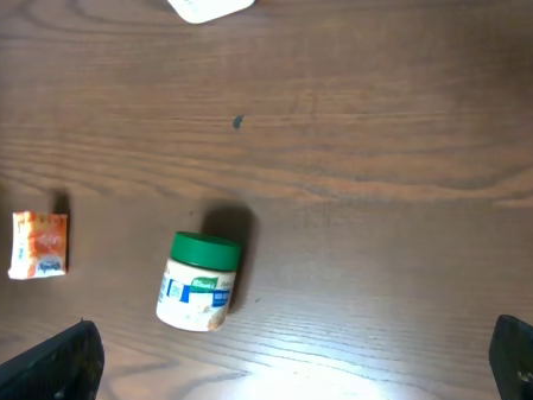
Input: How far must the arm move sideways so the gripper is aligned with the green-lidded jar? Report lengths in centimeters. Roughly is fine.
Output: left 8
